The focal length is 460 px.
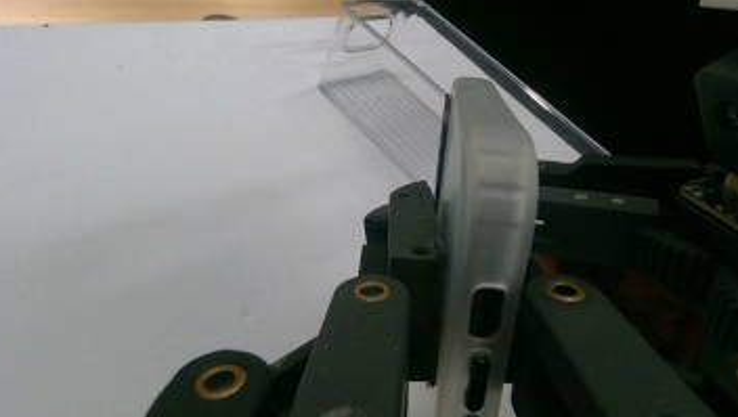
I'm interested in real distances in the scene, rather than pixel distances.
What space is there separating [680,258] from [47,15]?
1.429ft

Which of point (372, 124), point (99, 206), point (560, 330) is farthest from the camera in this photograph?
point (372, 124)

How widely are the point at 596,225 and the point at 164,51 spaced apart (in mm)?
331

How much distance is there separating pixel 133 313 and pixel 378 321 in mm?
183

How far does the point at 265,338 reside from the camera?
22.5 cm

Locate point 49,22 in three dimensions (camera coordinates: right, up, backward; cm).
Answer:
(-23.9, 14.0, -35.4)

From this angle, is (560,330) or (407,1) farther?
(407,1)

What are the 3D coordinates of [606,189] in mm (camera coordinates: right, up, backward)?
(79, 6, -147)

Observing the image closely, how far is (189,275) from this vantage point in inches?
9.18

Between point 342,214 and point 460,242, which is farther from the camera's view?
point 342,214

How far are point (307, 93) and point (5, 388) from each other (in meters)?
0.27

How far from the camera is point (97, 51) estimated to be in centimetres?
32.0

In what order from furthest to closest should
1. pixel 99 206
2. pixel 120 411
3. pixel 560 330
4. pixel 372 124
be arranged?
pixel 372 124
pixel 99 206
pixel 120 411
pixel 560 330

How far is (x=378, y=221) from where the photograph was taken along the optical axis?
0.428 feet

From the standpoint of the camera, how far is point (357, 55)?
39.2cm

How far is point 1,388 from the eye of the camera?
0.577ft

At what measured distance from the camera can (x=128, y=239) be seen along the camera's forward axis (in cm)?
23.5

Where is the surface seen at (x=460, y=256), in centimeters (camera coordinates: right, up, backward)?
(1.5, -0.8, -7.5)

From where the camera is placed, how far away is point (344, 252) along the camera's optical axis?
0.914 feet

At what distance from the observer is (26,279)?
0.20m

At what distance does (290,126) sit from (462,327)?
0.929 ft

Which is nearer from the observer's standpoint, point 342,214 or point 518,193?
point 518,193

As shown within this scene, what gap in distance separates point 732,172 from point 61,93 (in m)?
0.33
